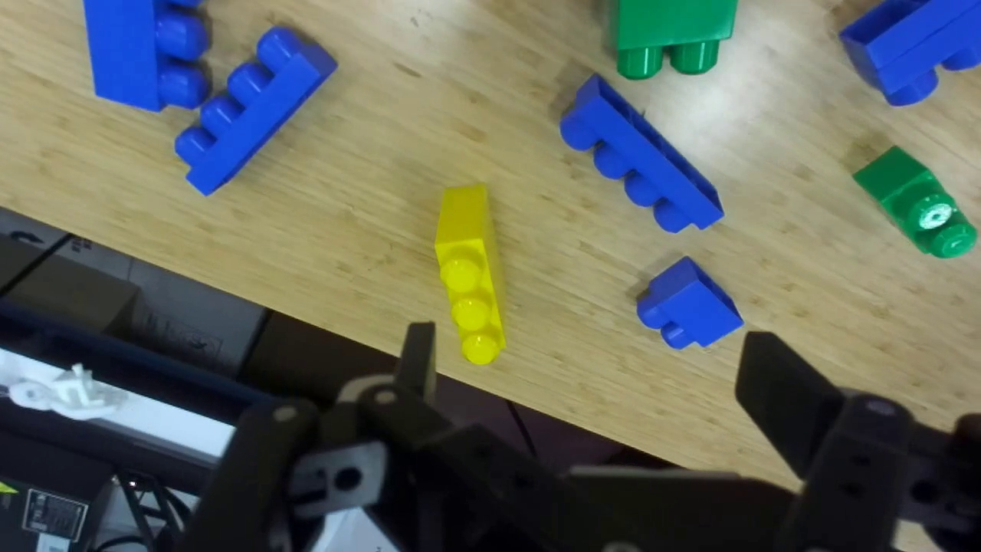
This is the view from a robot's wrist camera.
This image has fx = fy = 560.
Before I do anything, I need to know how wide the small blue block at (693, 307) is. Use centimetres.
Maybe 7.0 cm.

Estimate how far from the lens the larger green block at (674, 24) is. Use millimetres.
It's about 307 mm away.

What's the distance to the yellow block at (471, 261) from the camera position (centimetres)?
Estimated at 34.1 cm.

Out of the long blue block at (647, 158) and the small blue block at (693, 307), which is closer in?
The long blue block is closest.

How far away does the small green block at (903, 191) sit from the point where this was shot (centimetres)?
Roughly 36.1 cm.

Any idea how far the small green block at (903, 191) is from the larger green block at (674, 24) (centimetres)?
~19.2 cm

